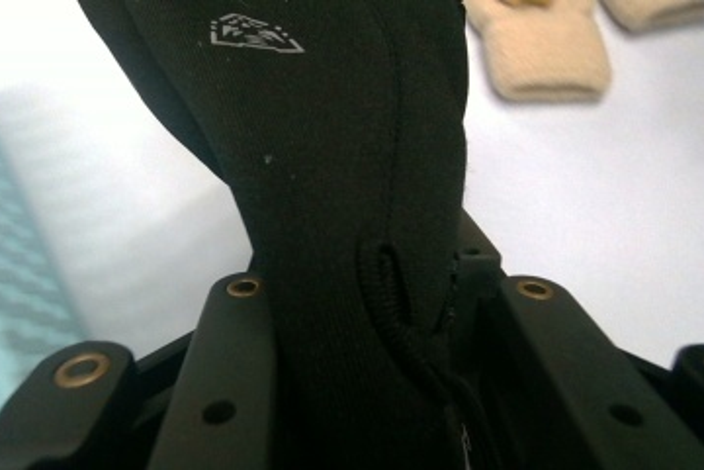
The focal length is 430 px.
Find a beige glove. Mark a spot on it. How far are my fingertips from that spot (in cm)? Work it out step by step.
Where the fingertips would meet: pixel (376, 242), depth ~ 11.2 cm
Beige glove: pixel (546, 59), depth ~ 24.8 cm
Ahead = object depth - fingertip depth = 24.8 - 11.2 = 13.6 cm
Right of the fingertips ~ 11.2 cm
Down from the fingertips ~ -10.5 cm
Straight-line distance = sqrt(ahead**2 + right**2 + down**2) = sqrt(13.6**2 + 11.2**2 + (-10.5)**2) = 20.5 cm
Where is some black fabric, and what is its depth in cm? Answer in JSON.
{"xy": [354, 271], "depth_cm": 6.7}
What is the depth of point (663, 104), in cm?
26.6
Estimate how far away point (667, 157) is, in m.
0.252
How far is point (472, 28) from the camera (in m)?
0.279
